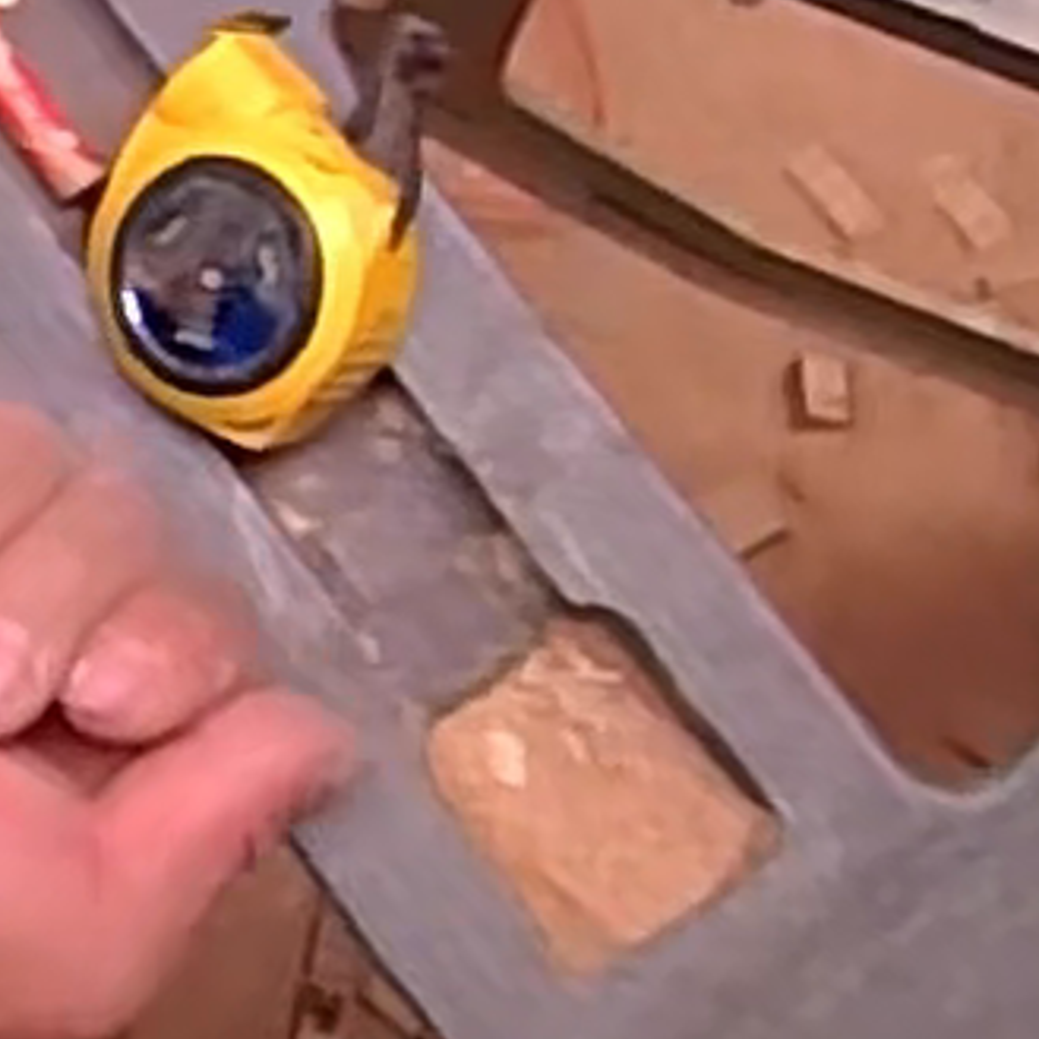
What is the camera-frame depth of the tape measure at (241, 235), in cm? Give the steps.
Edges: (263, 14), (263, 456)
Physical span across the line of sight ≈ 7.8 cm
Apparent span = 456 - 14 = 442 px
Focal length ≈ 2440 px
Depth = focal length * physical span / apparent span = 2440 * 7.8 / 442 = 43.1 cm
